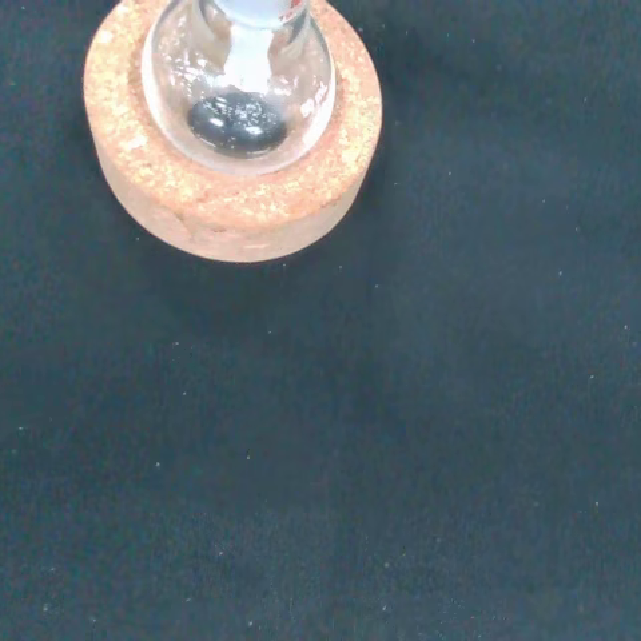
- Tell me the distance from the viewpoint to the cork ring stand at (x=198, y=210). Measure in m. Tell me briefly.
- 0.211 m.
